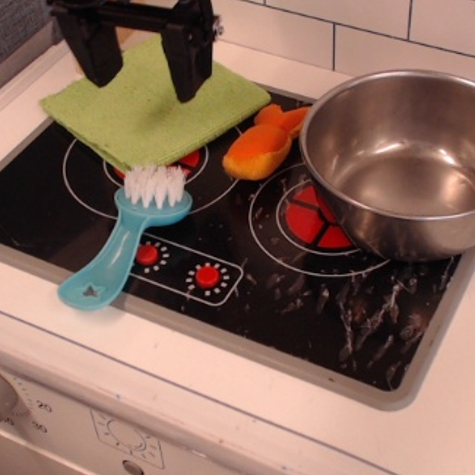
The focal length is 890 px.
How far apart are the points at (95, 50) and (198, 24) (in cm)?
7.6
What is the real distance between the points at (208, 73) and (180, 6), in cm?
4.9
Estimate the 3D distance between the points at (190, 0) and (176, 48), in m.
0.025
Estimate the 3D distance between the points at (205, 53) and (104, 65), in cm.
6.4
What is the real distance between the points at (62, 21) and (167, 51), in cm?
6.3
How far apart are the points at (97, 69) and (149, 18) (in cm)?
5.7
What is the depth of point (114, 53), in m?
0.503
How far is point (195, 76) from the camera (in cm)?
47.4
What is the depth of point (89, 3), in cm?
46.6
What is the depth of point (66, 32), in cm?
47.0
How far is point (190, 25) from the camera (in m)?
0.440
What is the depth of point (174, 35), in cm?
43.9
